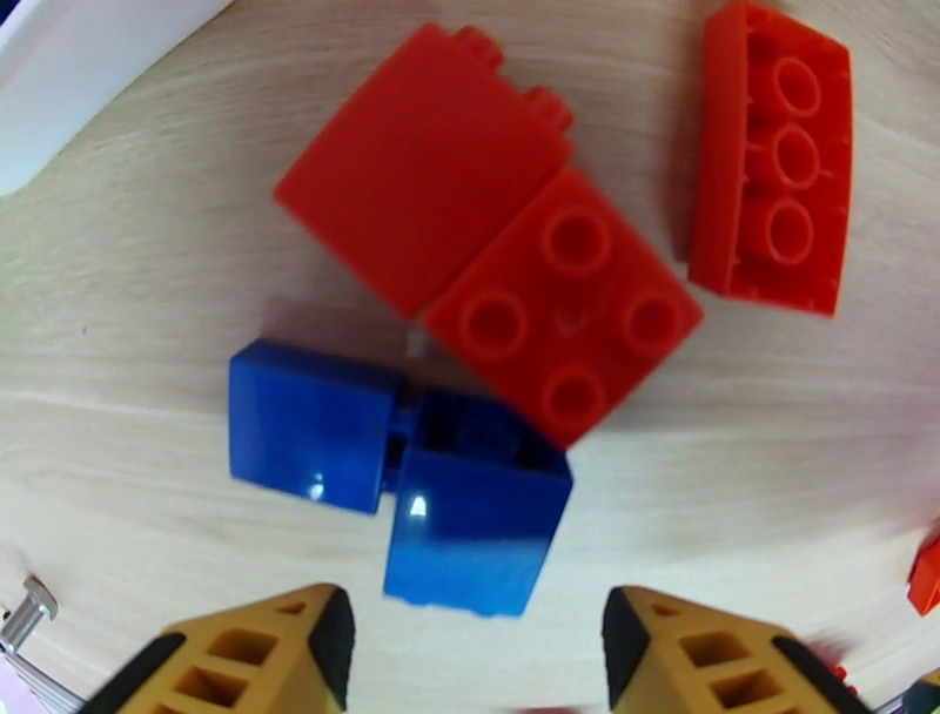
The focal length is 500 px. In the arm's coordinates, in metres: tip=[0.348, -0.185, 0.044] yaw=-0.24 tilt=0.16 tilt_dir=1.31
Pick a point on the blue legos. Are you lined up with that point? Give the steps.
Blue legos: at (471, 527)
Where the gripper would land: (484, 588)
Gap right in the picture ≈ -0.003 m
Gap up in the picture ≈ 0.017 m
Picture right, in the arm's axes = (cos(yaw), sin(yaw)) = (cos(-0.24), sin(-0.24)) = (0.971, -0.238)
Picture up, in the arm's axes = (-sin(yaw), cos(yaw)) = (0.238, 0.971)
Move = gap right × picture right + gap up × picture up = -0.003 × (0.971, -0.238) + 0.017 × (0.238, 0.971) = (0.001, 0.017) m
Goal = tip + move = (0.348, -0.185) + (0.001, 0.017) = (0.349, -0.168) m
Length of the move = √(0.001² + 0.017²) = 0.017 m
Lined up (within 0.02 m)? 0.017 < 0.02, so yes
